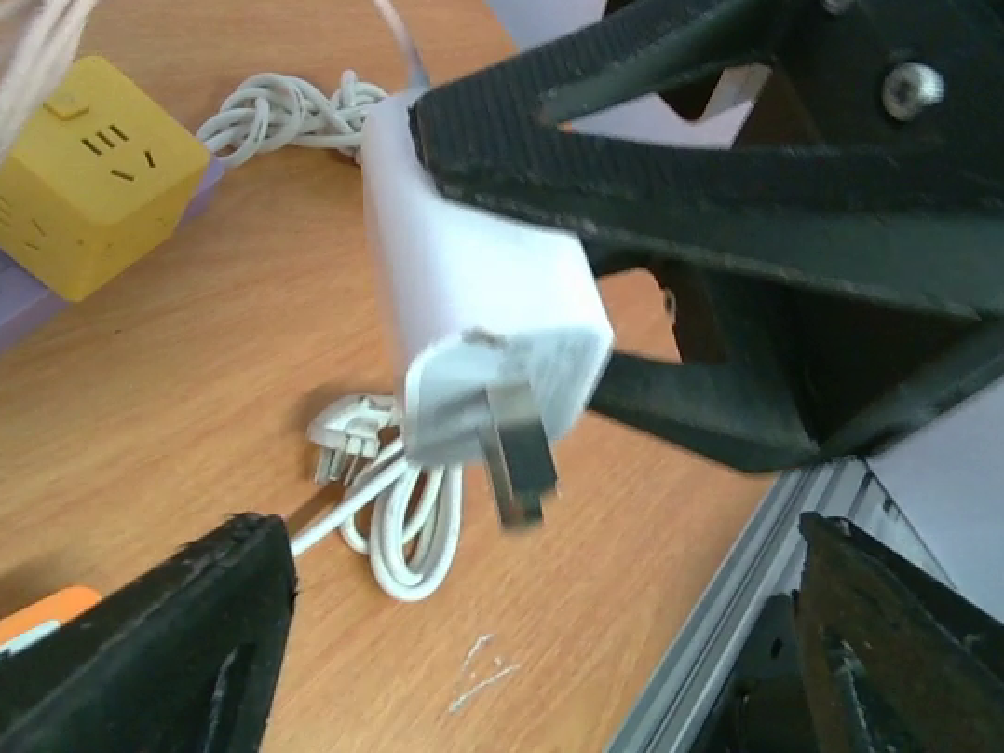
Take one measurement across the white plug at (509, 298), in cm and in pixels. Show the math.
Actual size ≈ 2.7 cm
Edges: (388, 320), (595, 284)
Size in the image = √((595 − 388)² + (320 − 284)²) = 210 px
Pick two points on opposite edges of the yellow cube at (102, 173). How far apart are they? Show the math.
Actual size ≈ 8.0 cm
Edges: (26, 267), (158, 105)
Size in the image = √((158 − 26)² + (267 − 105)²) = 209 px
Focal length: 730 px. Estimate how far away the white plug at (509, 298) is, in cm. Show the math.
Depth = focal length × actual size / size in the image = 730 × 2.7 / 210 = 9.4 cm
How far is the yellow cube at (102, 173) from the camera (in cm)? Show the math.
Depth = focal length × actual size / size in the image = 730 × 8.0 / 209 = 27.9 cm
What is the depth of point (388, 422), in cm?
36.1
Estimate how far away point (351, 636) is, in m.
0.32
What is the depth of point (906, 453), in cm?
64.4
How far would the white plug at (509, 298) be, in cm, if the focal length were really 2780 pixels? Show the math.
Depth = focal length × actual size / size in the image = 2780 × 2.7 / 210 = 35.7 cm
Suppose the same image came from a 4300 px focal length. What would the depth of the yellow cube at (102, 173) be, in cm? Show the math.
Depth = focal length × actual size / size in the image = 4300 × 8.0 / 209 = 164.6 cm
